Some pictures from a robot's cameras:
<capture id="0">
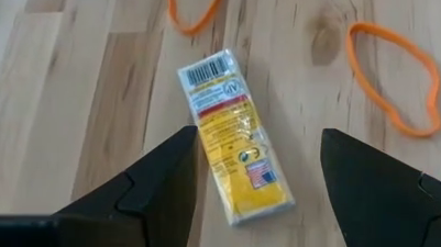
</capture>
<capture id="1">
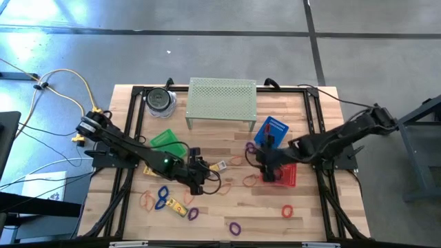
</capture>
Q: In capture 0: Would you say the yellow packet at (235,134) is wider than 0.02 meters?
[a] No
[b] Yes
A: [b] Yes
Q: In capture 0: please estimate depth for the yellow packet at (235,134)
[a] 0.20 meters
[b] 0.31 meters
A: [a] 0.20 meters
